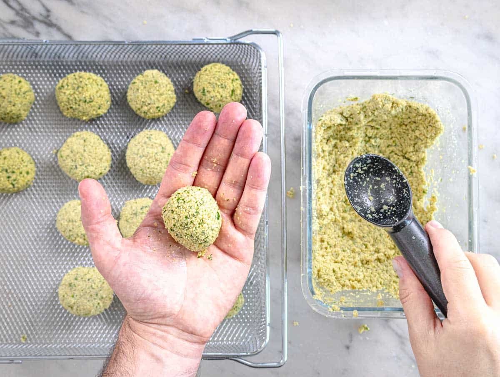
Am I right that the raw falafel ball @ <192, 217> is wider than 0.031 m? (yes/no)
Yes
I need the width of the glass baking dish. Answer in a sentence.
The physical width of the glass baking dish comes out to 0.159 m.
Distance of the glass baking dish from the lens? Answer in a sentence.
The glass baking dish sits 0.575 m from the camera.
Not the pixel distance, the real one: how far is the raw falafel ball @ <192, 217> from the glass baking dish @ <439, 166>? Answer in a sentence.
The straight-line distance between the raw falafel ball @ <192, 217> and the glass baking dish @ <439, 166> is 0.231 m.
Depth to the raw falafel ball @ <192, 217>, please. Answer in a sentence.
From the viewpoint of this photo, the raw falafel ball @ <192, 217> is 0.488 m away.
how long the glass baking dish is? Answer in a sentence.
From one end to the other, the glass baking dish is roughly 0.223 m.
